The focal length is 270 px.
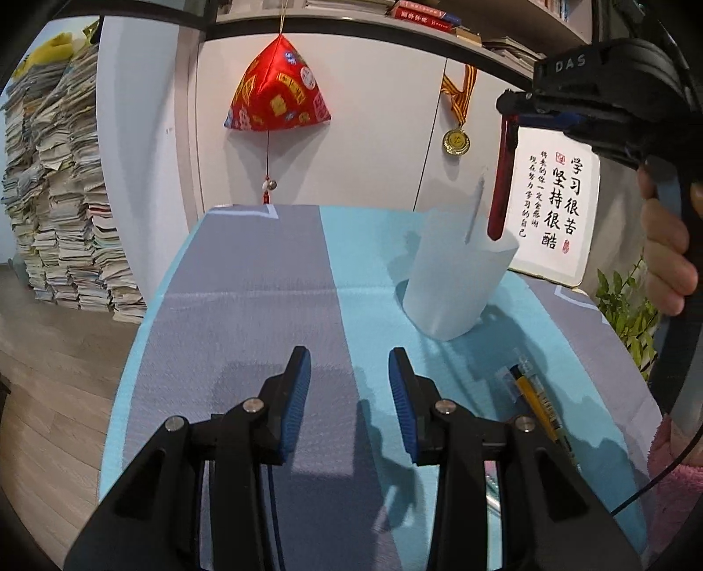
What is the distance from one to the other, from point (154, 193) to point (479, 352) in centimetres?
65.2

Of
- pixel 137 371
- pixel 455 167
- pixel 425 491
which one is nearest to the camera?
pixel 425 491

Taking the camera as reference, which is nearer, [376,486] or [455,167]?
[376,486]

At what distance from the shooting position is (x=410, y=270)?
0.295 meters

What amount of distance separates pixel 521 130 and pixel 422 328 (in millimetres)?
313

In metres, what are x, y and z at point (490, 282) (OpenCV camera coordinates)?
(0.102, -0.003, 0.184)

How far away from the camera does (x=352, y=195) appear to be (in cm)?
60.3

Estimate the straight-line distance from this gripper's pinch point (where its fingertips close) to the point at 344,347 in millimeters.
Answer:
76

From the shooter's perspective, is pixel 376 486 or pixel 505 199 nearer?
pixel 376 486

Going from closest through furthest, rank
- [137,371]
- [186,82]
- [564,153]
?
[137,371], [564,153], [186,82]

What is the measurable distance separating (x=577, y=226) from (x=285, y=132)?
565mm

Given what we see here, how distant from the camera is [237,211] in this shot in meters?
0.352

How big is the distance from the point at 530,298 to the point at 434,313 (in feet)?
0.579

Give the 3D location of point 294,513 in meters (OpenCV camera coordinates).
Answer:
(-0.032, 0.126, 0.107)

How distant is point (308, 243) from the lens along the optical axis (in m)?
0.307

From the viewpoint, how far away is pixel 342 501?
117 mm

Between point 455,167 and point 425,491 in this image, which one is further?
point 455,167

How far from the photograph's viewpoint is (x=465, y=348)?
0.715 feet

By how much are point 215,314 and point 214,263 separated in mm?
75

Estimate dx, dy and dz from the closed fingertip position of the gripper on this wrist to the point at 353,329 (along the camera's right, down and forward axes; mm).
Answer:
(0, 0, 89)

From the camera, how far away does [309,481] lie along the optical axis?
0.409 feet

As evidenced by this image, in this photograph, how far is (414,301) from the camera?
22.4 centimetres

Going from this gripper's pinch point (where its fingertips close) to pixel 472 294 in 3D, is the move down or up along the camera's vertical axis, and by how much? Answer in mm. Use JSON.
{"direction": "up", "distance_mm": 29}

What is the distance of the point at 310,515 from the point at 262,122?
505 millimetres

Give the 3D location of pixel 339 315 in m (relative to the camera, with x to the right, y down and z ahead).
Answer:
(-0.011, 0.025, 0.229)

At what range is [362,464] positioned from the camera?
5.40 inches

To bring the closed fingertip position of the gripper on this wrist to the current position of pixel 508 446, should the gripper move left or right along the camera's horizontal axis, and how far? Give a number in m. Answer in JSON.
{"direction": "right", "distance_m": 0.048}
